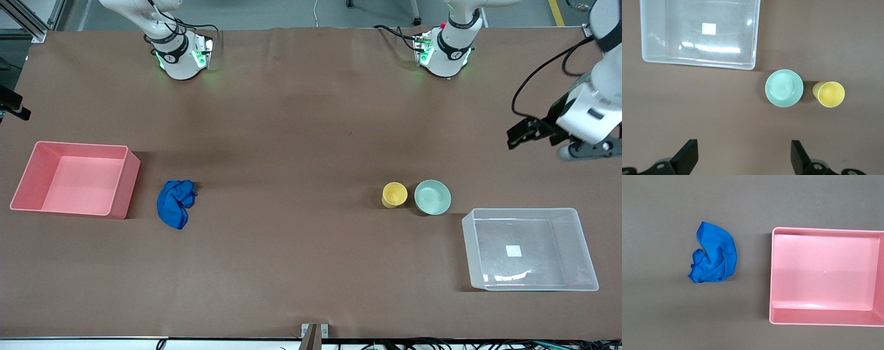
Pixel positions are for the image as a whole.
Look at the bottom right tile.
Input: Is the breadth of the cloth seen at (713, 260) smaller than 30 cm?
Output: yes
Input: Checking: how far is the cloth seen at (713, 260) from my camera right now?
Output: about 60.5 cm
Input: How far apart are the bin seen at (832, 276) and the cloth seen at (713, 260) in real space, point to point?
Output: about 33.8 cm
